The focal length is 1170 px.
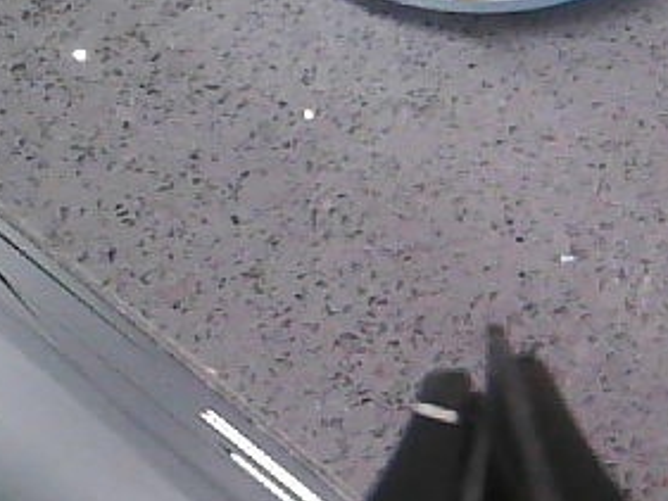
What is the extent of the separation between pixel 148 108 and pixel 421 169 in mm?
84

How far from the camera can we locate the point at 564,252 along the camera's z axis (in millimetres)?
326

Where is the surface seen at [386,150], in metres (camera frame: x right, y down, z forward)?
(0.015, -0.029, 0.344)

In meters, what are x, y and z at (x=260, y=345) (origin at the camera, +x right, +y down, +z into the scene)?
(-0.019, 0.025, 0.323)

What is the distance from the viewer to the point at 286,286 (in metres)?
0.33

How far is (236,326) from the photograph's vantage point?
32.6cm

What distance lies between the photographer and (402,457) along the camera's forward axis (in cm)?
9.6

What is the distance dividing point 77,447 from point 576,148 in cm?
89.1

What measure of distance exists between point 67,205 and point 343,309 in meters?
0.09

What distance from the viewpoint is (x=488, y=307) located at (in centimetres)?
32.2

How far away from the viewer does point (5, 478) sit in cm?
114.6

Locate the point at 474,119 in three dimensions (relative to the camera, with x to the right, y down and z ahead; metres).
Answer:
(0.042, -0.039, 0.346)

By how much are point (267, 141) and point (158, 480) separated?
83.0cm

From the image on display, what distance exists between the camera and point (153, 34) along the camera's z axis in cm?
36.6

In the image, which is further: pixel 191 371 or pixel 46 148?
pixel 46 148

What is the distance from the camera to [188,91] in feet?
1.17

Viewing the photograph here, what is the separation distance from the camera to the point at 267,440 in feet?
1.05

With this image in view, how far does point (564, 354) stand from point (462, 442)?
224 mm

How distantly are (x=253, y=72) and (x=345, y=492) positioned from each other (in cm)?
12.9

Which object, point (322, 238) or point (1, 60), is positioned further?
point (1, 60)
